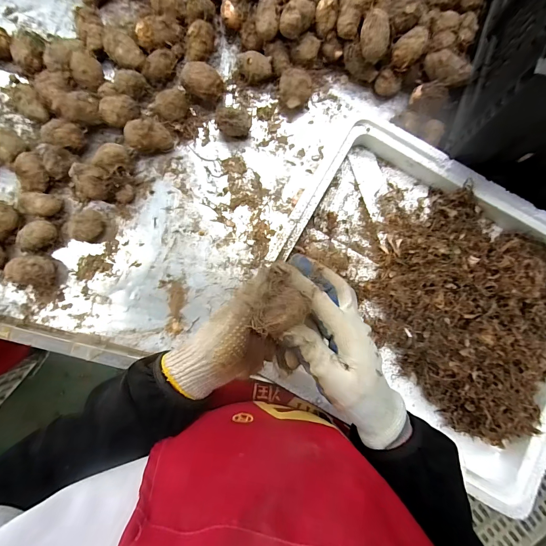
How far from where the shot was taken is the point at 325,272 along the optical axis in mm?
299

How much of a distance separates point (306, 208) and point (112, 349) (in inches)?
13.04

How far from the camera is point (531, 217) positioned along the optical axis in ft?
1.444

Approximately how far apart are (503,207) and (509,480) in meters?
0.359

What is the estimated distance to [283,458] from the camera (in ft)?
0.753

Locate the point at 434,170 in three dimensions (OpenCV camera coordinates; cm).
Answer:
(22.5, -14.3, 43.7)

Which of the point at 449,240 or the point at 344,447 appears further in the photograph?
the point at 449,240

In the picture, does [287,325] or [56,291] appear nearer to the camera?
[287,325]

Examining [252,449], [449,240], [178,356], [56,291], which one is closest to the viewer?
[252,449]

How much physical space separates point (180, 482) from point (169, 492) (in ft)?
0.036

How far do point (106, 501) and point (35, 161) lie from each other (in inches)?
17.47

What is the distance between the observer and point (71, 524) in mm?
167

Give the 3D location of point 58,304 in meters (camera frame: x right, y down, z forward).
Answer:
(-0.310, 0.046, 0.453)

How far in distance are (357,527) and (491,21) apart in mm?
635

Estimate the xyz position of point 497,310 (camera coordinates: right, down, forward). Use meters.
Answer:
(0.272, 0.046, 0.379)

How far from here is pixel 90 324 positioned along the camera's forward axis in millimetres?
452

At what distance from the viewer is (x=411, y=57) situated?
1.426 ft

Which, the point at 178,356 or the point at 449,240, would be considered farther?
the point at 449,240

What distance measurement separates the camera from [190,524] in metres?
0.173

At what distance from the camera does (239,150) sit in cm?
47.7

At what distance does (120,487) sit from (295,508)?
4.23 inches

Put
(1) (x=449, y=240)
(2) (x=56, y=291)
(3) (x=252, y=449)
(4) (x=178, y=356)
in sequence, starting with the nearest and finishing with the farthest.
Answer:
(3) (x=252, y=449) < (4) (x=178, y=356) < (1) (x=449, y=240) < (2) (x=56, y=291)

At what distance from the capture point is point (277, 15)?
0.427m
